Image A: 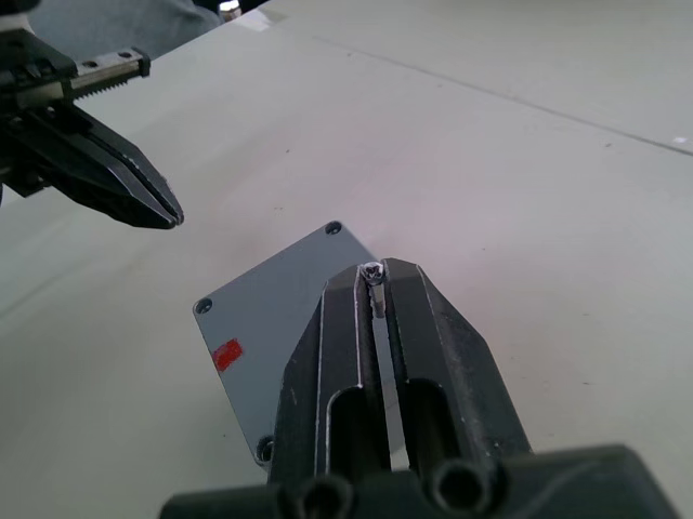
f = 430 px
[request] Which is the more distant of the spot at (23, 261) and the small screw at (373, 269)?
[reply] The spot at (23, 261).
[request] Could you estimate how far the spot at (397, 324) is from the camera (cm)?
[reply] 7.1cm.
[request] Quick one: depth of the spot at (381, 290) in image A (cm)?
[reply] 9.1cm.
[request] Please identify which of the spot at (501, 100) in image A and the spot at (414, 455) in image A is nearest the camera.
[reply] The spot at (414, 455) in image A.
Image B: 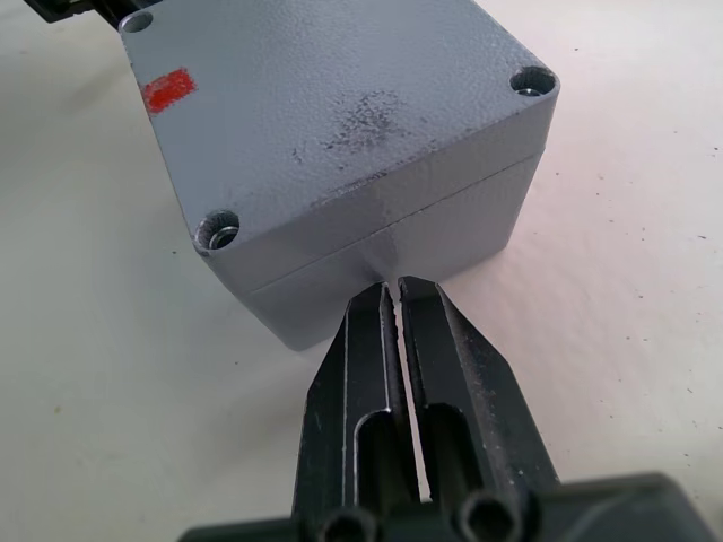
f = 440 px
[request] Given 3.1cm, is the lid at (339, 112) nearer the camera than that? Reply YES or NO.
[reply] NO.
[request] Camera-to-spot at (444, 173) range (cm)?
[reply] 7.7cm.
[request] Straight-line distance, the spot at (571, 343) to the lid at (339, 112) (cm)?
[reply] 7.7cm.
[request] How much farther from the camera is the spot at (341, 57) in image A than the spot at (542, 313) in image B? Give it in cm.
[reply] 30.5cm.
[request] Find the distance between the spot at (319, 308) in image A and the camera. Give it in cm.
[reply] 8.1cm.
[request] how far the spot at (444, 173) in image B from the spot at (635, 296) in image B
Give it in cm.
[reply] 6.9cm.
